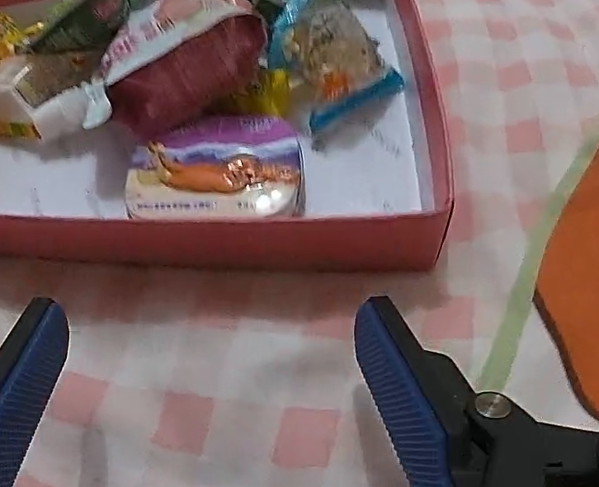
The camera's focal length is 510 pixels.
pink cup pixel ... Not in view.
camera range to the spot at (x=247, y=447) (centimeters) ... 13
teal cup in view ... No.
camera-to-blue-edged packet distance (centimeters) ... 17
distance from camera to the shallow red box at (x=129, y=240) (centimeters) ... 14
